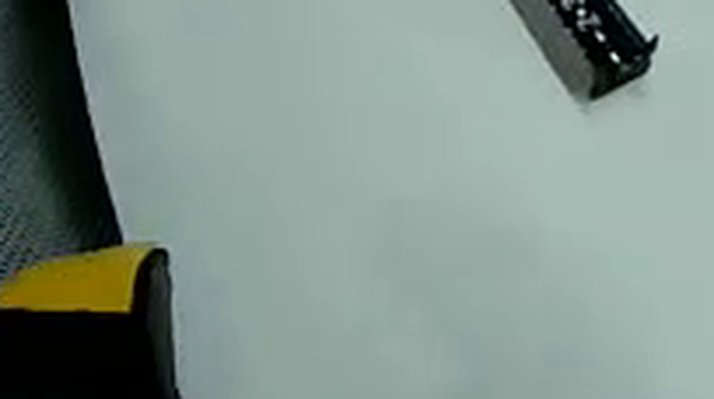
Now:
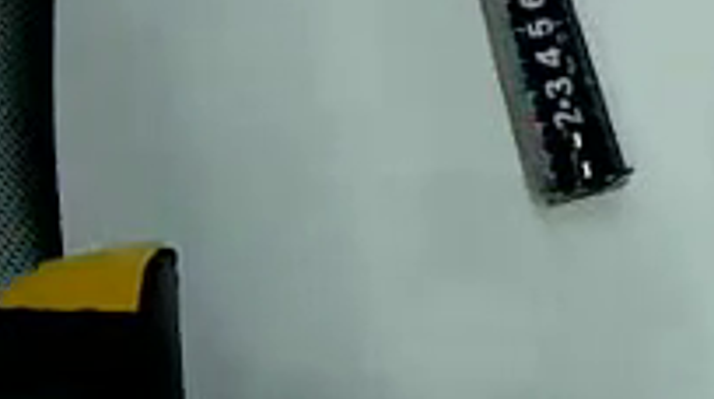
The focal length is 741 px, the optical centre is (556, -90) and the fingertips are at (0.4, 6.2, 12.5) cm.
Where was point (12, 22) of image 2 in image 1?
[22, 57]
